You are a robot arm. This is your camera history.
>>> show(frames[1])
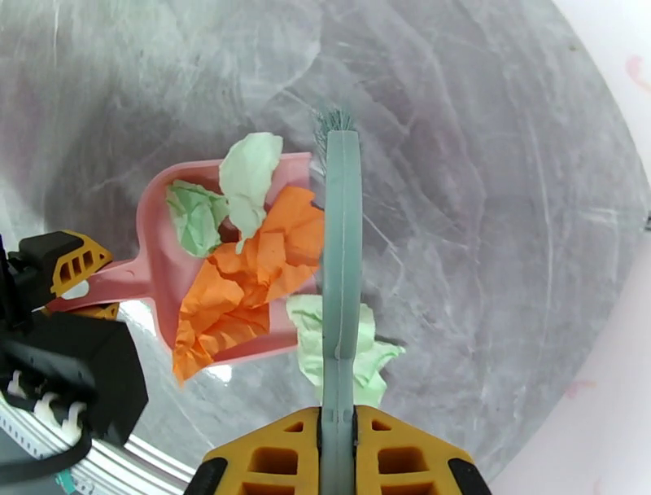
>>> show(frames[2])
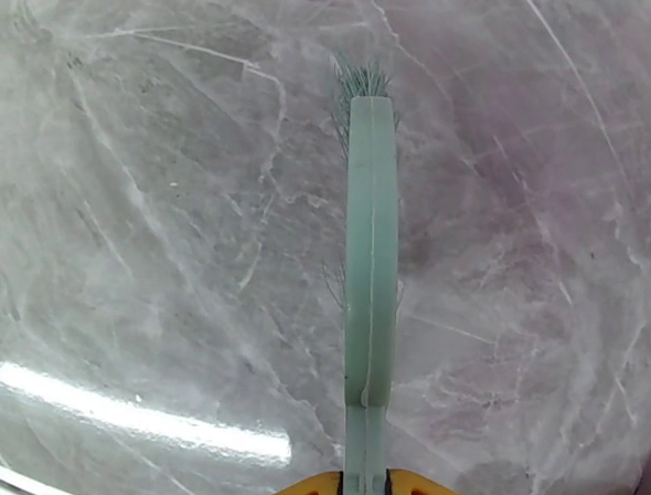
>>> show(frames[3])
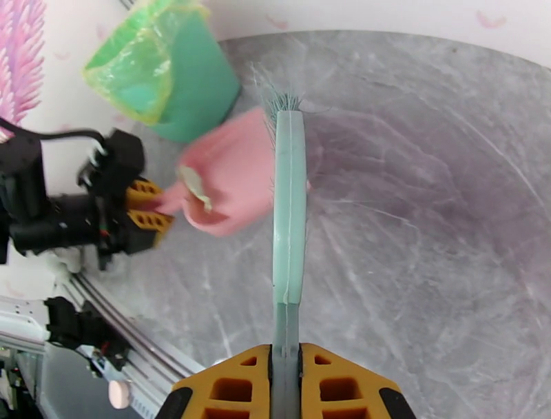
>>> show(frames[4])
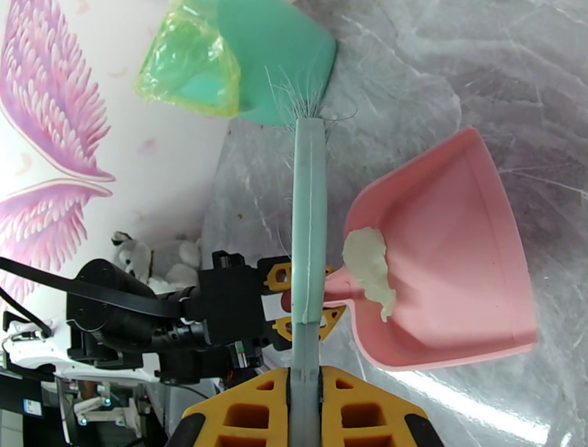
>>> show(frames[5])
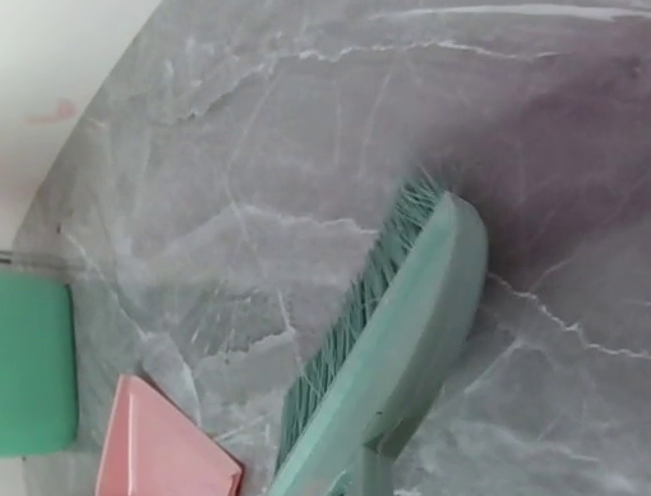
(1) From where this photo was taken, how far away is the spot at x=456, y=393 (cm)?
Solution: about 18.3 cm
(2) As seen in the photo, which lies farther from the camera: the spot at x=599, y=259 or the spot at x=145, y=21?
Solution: the spot at x=145, y=21
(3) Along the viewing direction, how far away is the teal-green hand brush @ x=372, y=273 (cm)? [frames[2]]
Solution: about 7.6 cm
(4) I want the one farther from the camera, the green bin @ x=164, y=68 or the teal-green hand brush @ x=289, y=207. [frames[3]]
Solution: the green bin
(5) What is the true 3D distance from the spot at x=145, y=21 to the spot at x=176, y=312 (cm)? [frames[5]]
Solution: about 29.2 cm
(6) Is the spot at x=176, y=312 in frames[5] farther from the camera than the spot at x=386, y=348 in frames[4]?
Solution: yes
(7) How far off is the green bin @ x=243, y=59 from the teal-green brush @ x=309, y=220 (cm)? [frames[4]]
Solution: about 33.8 cm
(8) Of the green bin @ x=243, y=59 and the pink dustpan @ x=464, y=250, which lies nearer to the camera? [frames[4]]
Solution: the pink dustpan
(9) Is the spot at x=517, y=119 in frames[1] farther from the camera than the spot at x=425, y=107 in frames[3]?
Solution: no
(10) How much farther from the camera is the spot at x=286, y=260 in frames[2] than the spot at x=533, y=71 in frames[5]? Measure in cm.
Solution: 8.4 cm
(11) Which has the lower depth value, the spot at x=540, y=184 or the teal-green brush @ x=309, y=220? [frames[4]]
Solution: the teal-green brush @ x=309, y=220
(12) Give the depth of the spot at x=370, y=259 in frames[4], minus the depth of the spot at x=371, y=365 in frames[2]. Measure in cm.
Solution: 16.1 cm
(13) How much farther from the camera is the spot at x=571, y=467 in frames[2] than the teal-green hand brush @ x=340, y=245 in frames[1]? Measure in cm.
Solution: 21.5 cm
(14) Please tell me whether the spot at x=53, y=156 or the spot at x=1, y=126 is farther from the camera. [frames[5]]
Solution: the spot at x=53, y=156
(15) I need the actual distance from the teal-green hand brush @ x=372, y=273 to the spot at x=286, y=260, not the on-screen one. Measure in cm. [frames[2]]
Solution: about 18.6 cm
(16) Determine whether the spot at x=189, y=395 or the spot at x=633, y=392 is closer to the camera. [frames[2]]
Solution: the spot at x=189, y=395
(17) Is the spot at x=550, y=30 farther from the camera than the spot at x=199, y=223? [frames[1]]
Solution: yes
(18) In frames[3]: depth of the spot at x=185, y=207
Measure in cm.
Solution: about 29.4 cm
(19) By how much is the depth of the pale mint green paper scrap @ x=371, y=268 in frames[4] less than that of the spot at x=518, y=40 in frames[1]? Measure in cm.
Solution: 4.2 cm
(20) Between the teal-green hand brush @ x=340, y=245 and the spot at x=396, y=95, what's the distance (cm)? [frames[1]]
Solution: about 22.4 cm
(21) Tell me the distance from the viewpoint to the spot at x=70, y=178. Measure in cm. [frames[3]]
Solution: about 62.0 cm
